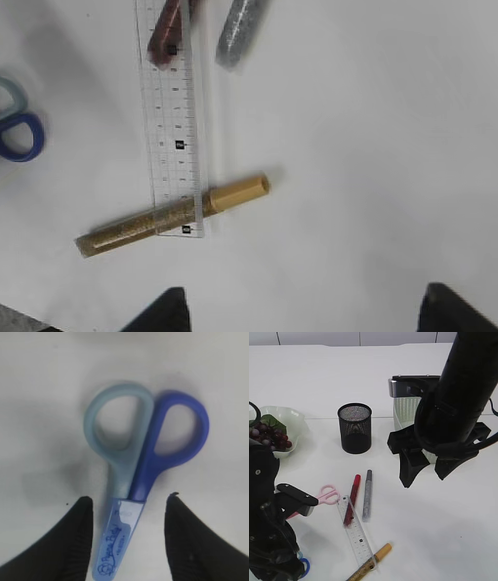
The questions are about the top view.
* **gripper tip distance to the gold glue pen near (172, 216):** 7 inches.
